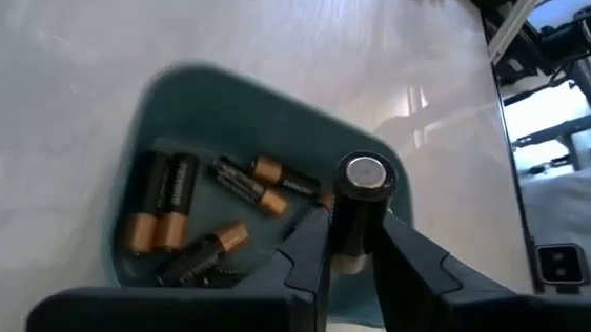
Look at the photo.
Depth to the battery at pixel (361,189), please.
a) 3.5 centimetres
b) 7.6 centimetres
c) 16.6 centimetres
b) 7.6 centimetres
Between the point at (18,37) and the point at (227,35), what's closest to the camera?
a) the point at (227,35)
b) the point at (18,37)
b) the point at (18,37)
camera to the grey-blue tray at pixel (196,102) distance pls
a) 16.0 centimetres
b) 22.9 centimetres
a) 16.0 centimetres
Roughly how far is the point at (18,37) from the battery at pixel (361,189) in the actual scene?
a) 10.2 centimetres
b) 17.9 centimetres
b) 17.9 centimetres
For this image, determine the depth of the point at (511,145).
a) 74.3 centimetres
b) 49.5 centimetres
b) 49.5 centimetres
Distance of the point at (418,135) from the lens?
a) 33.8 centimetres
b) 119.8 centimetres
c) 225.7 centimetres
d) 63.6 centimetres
a) 33.8 centimetres
